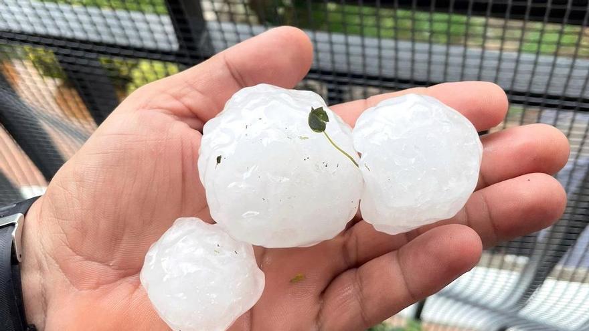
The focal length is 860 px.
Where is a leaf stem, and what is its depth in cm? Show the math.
Pixel: (340, 149)
Endpoints: (323, 133), (357, 166)
Apparent span = √((357 - 323)² + (166 - 133)²) = 47 px
Actual span ≈ 1.6 cm
Depth = focal length · actual span / apparent span = 860 · 1.6 / 47 = 29.3 cm
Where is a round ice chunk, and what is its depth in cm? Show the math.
Pixel: (278, 168)
Endpoints: (223, 109), (336, 234)
Apparent span = √((336 - 223)² + (234 - 109)²) = 169 px
Actual span ≈ 5.7 cm
Depth = focal length · actual span / apparent span = 860 · 5.7 / 169 = 29.0 cm
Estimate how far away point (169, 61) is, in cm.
42.2
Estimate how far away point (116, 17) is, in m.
0.418
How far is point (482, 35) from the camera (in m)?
0.385
